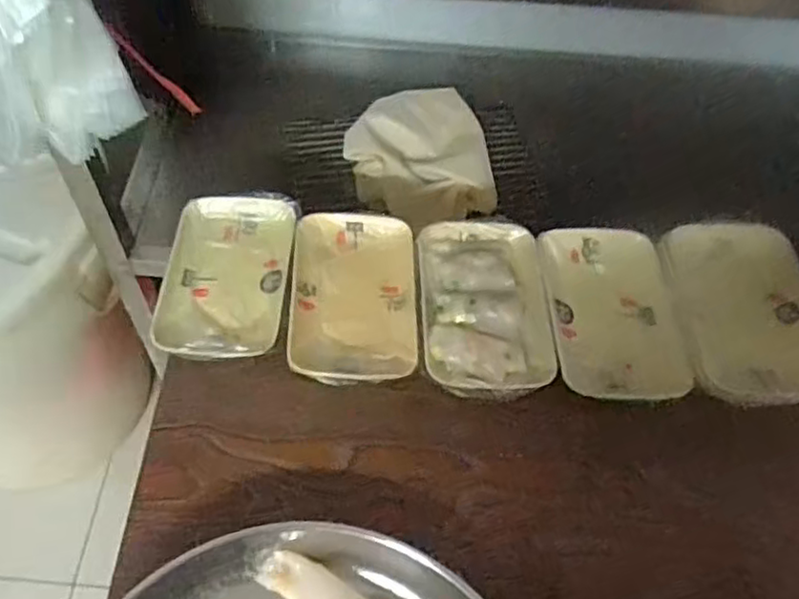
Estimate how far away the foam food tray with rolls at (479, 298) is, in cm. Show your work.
Edges: (486, 221), (486, 397)
Real size: about 16.9 cm
Size in pixels = 397 - 221 = 176 px
Focal length: about 680 px
Distance from the camera = focal length * real size / size in pixels = 680 * 16.9 / 176 = 65.3 cm
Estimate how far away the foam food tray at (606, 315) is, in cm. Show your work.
Edges: (600, 228), (633, 400)
Real size: about 17.0 cm
Size in pixels = sqrt((633 - 600)^2 + (400 - 228)^2) = 175 px
Distance from the camera = focal length * real size / size in pixels = 680 * 17.0 / 175 = 66.1 cm
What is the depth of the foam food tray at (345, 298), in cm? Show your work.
Edges: (350, 214), (350, 383)
Real size: about 16.5 cm
Size in pixels = 383 - 214 = 169 px
Distance from the camera = focal length * real size / size in pixels = 680 * 16.5 / 169 = 66.4 cm
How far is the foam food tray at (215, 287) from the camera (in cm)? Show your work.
Edges: (224, 195), (224, 358)
Real size: about 16.2 cm
Size in pixels = 358 - 195 = 163 px
Distance from the camera = focal length * real size / size in pixels = 680 * 16.2 / 163 = 67.6 cm
